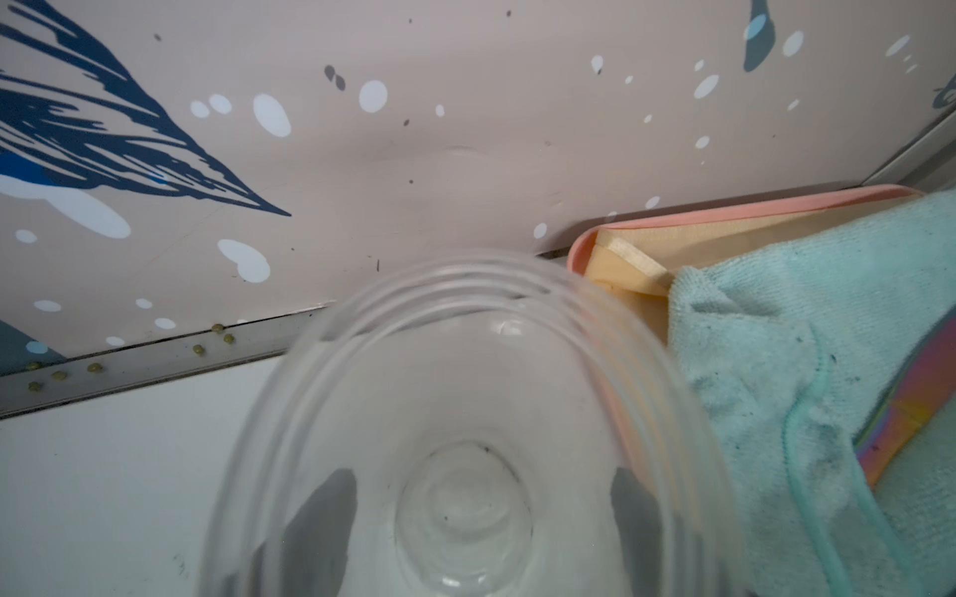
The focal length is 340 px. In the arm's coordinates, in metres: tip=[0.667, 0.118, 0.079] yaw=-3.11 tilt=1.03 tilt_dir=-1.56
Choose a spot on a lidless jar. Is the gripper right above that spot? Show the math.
Lidless jar: at (466, 439)
Where the gripper would land: (476, 499)
Error right in the picture ≈ -0.004 m
Error up in the picture ≈ 0.022 m
Picture right, in the arm's axes = (cos(yaw), sin(yaw)) = (cos(-3.11), sin(-3.11)) = (-1.000, -0.032)
Picture up, in the arm's axes = (-sin(yaw), cos(yaw)) = (0.032, -1.000)
Move = error right × picture right + error up × picture up = -0.004 × (-1.000, -0.032) + 0.022 × (0.032, -1.000) = (0.005, -0.022) m
Goal = tip + move = (0.667, 0.118) + (0.005, -0.022) = (0.672, 0.096) m
Length of the move = √(0.005² + (-0.022)²) = 0.023 m
Lined up (within 0.02 m)? 0.023 ≥ 0.02, so no
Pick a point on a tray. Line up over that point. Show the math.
Tray: at (737, 213)
Where the gripper would land: (476, 499)
Error right in the picture ≈ 0.160 m
Error up in the picture ≈ 0.144 m
Picture right, in the arm's axes = (cos(yaw), sin(yaw)) = (cos(-3.11), sin(-3.11)) = (-1.000, -0.032)
Picture up, in the arm's axes = (-sin(yaw), cos(yaw)) = (0.032, -1.000)
Move = error right × picture right + error up × picture up = 0.160 × (-1.000, -0.032) + 0.144 × (0.032, -1.000) = (-0.155, -0.149) m
Goal = tip + move = (0.667, 0.118) + (-0.155, -0.149) = (0.512, -0.031) m
Length of the move = √((-0.155)² + (-0.149)²) = 0.215 m
Lined up to begin with (within 0.02 m)? 0.215 ≥ 0.02, so no
